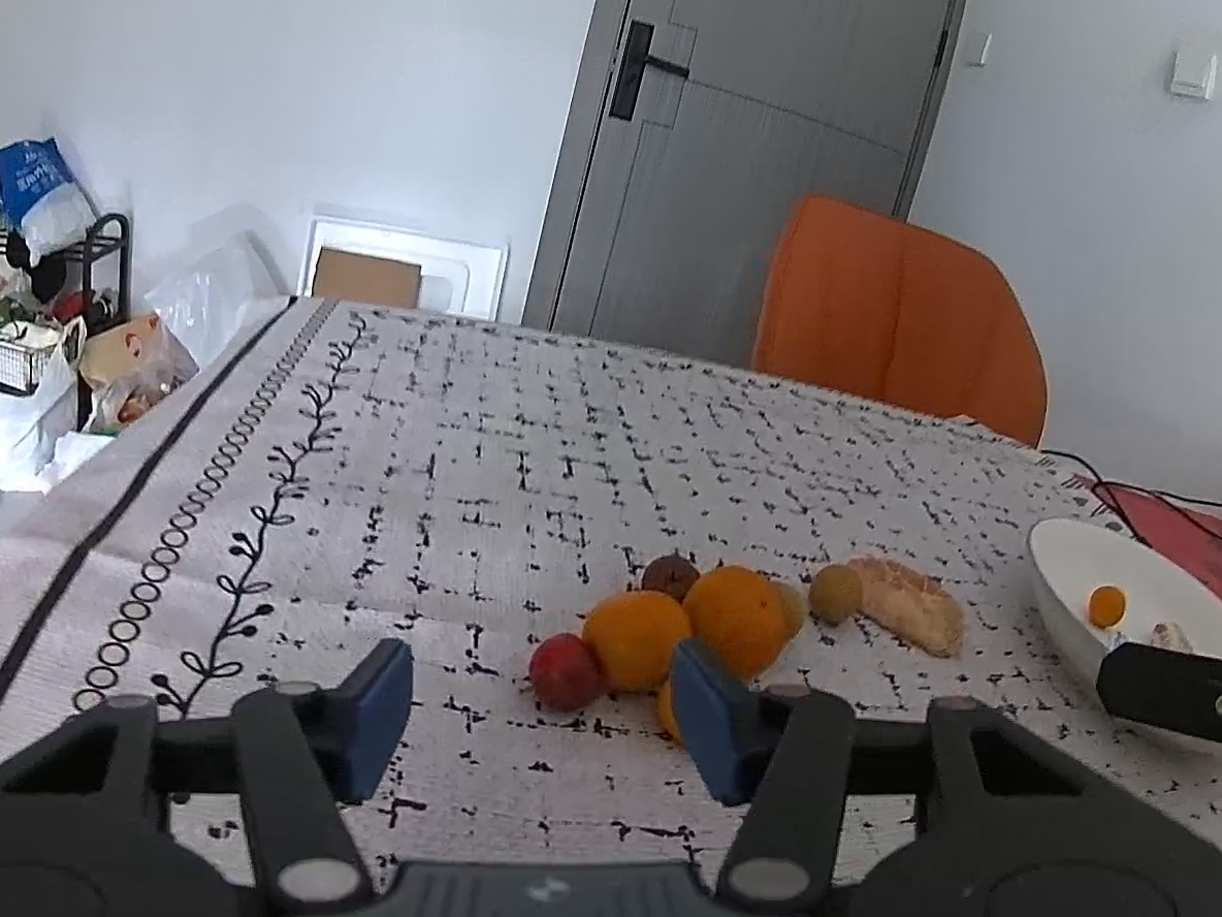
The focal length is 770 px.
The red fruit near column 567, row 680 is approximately 2.2 centimeters in width.
